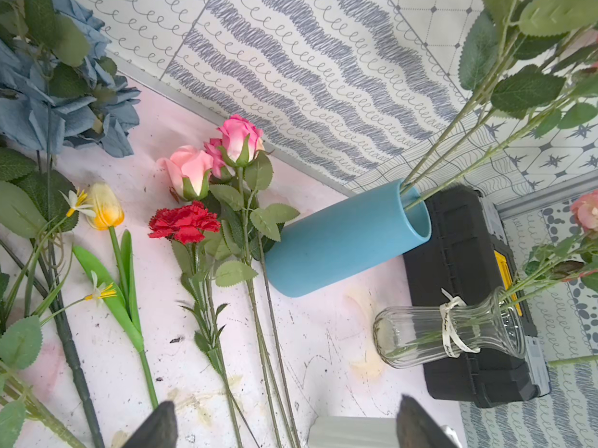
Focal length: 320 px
- Which side of the red carnation, right or left in the image, would need padding to protect it from a sideways knock against the matte blue cylindrical vase at (356, 234)? Answer in JSON.
- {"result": "right"}
- From the camera's viewpoint, on which side of the red carnation is the white vase at (353, 445) located: right or left? Answer in JSON.
- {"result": "right"}
- If the image were displayed upside down on a monitor, which of the white vase at (353, 445) or the red carnation would a viewer see further down the screen? Answer in JSON.
- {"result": "the red carnation"}
- To place a caption next to the matte blue cylindrical vase at (356, 234) outside the gap between the matte blue cylindrical vase at (356, 234) and the gripper, should it sit to the left or right of the matte blue cylindrical vase at (356, 234)? Answer in JSON.
- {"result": "right"}
